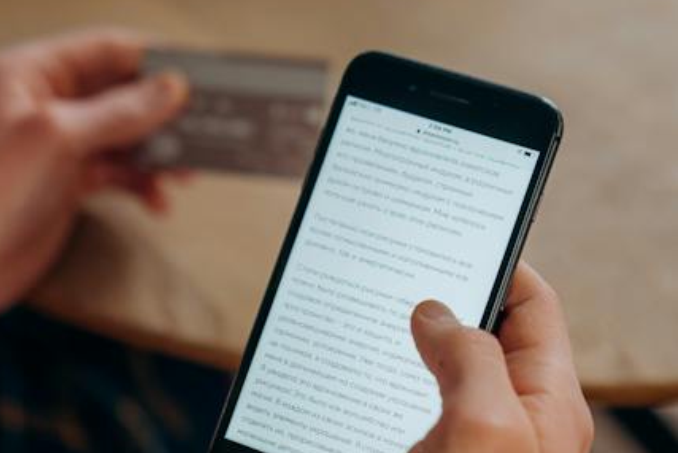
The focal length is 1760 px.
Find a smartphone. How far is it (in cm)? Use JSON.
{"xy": [364, 282], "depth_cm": 57.6}
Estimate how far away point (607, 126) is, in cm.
75.3
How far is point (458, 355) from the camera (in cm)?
54.1
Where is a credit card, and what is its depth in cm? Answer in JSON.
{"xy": [240, 113], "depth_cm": 74.2}
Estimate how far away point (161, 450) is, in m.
0.83
